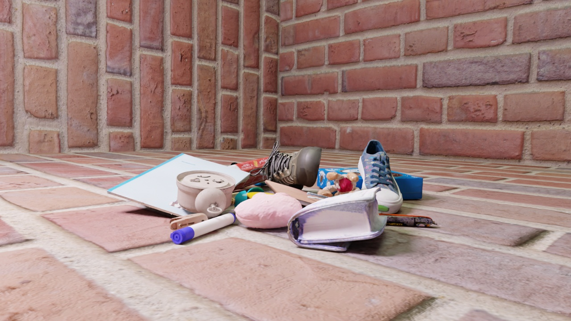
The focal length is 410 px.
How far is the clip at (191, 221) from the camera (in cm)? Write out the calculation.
Opposite edges: (169, 226), (206, 215)
Physical size across the line of sight ≈ 5.9 cm
Apparent size = sqrt((206 - 169)^2 + (226 - 215)^2) = 39 px
Distance from the camera = focal length * physical size / apparent size = 410 * 5.9 / 39 = 62.0 cm
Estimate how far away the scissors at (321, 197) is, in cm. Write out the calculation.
Opposite edges: (307, 195), (388, 209)
Physical size across the line of sight ≈ 15.1 cm
Apparent size = sqrt((388 - 307)^2 + (209 - 195)^2) = 82 px
Distance from the camera = focal length * physical size / apparent size = 410 * 15.1 / 82 = 75.5 cm
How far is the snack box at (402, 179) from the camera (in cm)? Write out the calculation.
Opposite edges: (317, 175), (422, 189)
Physical size across the line of sight ≈ 27.8 cm
Apparent size = sqrt((422 - 317)^2 + (189 - 175)^2) = 106 px
Distance from the camera = focal length * physical size / apparent size = 410 * 27.8 / 106 = 107.5 cm
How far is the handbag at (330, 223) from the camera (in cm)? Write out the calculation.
Opposite edges: (289, 239), (386, 216)
Physical size across the line of sight ≈ 14.8 cm
Apparent size = sqrt((386 - 289)^2 + (239 - 216)^2) = 100 px
Distance from the camera = focal length * physical size / apparent size = 410 * 14.8 / 100 = 60.7 cm
